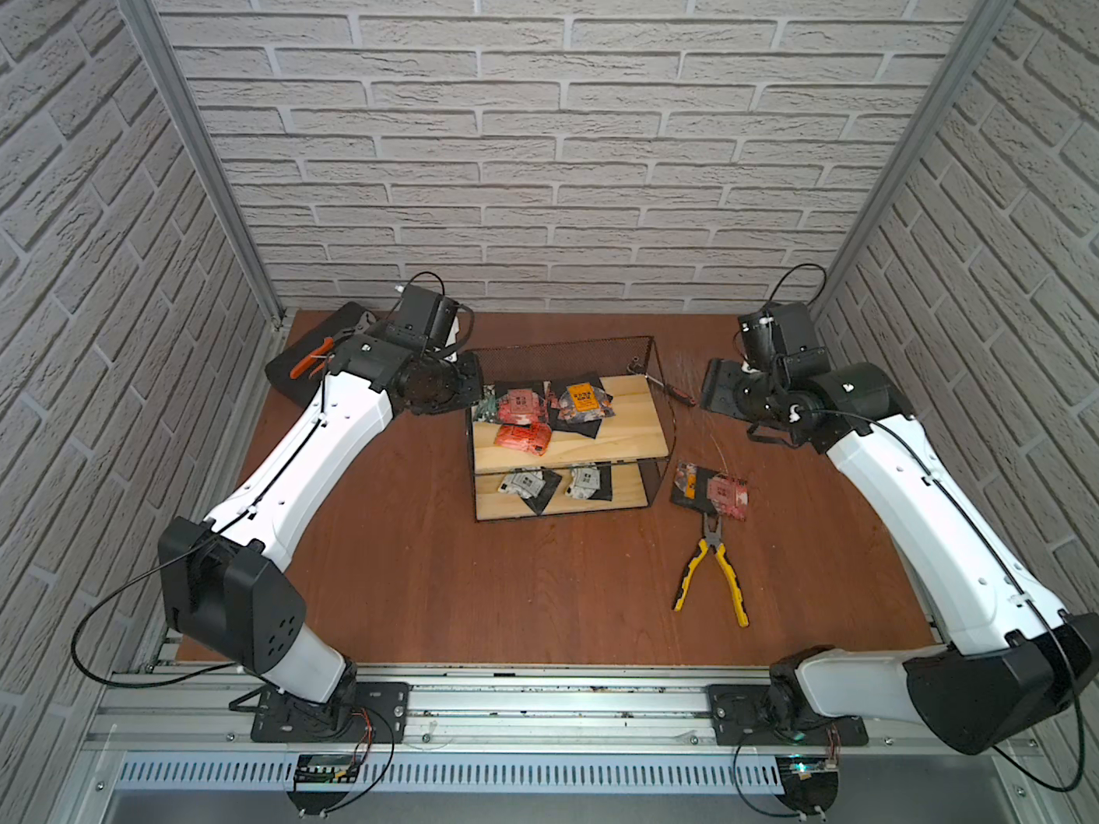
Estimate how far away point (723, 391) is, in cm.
68.0
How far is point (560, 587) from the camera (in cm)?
86.9
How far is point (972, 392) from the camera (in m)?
0.83
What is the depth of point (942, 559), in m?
0.43
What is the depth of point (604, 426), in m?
0.85
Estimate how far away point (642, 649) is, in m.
0.81
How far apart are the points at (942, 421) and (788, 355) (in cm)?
53.6
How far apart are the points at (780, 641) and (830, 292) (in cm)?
71.8
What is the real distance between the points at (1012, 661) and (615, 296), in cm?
93.9
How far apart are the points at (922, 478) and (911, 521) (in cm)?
3.6
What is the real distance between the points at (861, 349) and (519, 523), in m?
0.75
